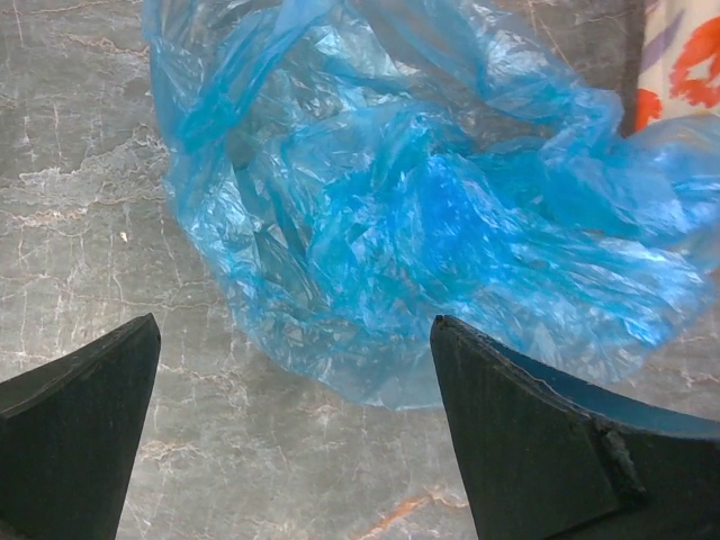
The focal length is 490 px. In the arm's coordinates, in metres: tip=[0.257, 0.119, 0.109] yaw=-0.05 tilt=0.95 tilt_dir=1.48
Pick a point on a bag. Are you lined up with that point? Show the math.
Bag: at (712, 68)
Where the gripper would land if lowered straight down: (286, 317)
Error right in the image ≈ 0.165 m
Error up in the image ≈ 0.098 m
Image right, in the arm's axes = (cos(yaw), sin(yaw)) = (cos(-0.05), sin(-0.05)) = (0.999, -0.050)
Image up, in the arm's axes = (-sin(yaw), cos(yaw)) = (0.050, 0.999)
Move = error right × image right + error up × image up = 0.165 × (0.999, -0.050) + 0.098 × (0.050, 0.999) = (0.170, 0.090) m
New position = tip + move = (0.257, 0.119) + (0.170, 0.090) = (0.427, 0.209) m
Length of the move = √(0.170² + 0.090²) = 0.192 m
Lined up (within 0.02 m)? 0.192 ≥ 0.02, so no
